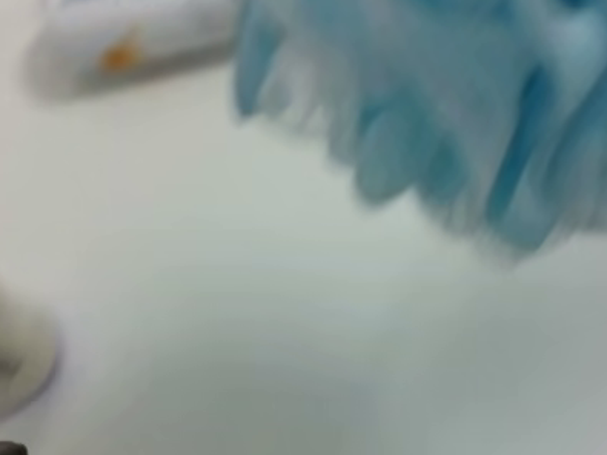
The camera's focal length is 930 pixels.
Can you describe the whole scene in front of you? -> A plain, pale surface fills most of the view, and everything looks out of focus. A soft-looking, frilly blue and white item reaches in from the top right. At the top left is a whitish object with an orange mark, and part of a rounded off-white object shows at the left edge.
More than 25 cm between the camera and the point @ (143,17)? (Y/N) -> Y.
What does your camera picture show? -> It is a blurry view of a pale surface with a ruffled blue and white item at the top right and parts of whitish objects along the left side.
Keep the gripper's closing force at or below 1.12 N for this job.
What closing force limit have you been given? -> The closing force limit is 1.12 N.
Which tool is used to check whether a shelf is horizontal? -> A spirit level
